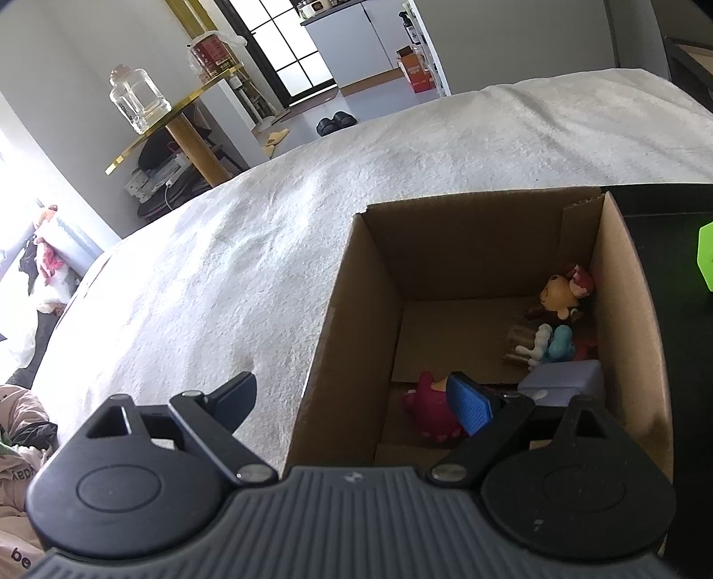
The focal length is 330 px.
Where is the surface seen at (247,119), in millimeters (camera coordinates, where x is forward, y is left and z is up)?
(2492, 901, 1535)

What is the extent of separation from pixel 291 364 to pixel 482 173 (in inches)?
11.20

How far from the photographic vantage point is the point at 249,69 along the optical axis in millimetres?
2395

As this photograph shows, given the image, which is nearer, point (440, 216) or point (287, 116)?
point (440, 216)

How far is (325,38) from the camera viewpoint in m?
1.88

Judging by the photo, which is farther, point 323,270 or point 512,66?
point 512,66

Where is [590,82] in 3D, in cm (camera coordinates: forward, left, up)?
(34.3, -38.8, 34.5)

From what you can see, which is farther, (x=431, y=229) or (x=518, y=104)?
(x=518, y=104)

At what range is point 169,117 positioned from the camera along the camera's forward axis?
61.6cm

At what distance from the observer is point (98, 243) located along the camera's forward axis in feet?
4.25

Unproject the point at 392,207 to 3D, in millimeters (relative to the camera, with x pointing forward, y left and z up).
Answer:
(176, -23, 48)

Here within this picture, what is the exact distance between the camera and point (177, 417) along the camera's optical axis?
0.08 m

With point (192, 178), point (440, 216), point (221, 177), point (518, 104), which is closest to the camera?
point (440, 216)

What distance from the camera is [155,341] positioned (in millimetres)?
405

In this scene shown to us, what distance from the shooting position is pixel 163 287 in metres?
0.51

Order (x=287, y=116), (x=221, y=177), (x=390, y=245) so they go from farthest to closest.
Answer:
1. (x=287, y=116)
2. (x=221, y=177)
3. (x=390, y=245)

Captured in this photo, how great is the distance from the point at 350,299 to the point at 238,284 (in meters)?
0.26

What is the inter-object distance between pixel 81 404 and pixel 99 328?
0.20m

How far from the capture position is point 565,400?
11.1 cm

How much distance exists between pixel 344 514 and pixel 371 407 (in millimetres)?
134

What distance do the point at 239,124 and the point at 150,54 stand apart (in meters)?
0.66

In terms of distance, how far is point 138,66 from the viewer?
106.3 cm

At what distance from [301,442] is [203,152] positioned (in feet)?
3.29
